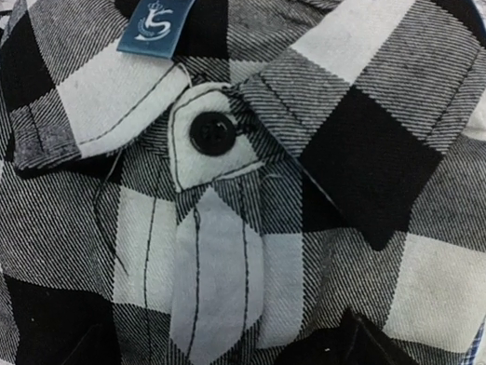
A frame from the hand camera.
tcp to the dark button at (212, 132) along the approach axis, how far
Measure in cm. 1.7cm from the fingertips.
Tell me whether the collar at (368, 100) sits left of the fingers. no
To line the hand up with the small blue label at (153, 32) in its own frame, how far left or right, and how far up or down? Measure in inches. It's 0.7in left and 3.5in up in the gripper's frame.
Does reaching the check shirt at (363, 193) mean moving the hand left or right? I'm going with right.
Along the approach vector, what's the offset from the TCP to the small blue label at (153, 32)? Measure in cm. 2.7cm forward.
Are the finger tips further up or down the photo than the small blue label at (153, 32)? The finger tips are further down in the photo.
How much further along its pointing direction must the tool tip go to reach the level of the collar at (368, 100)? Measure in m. Still 0.014m.
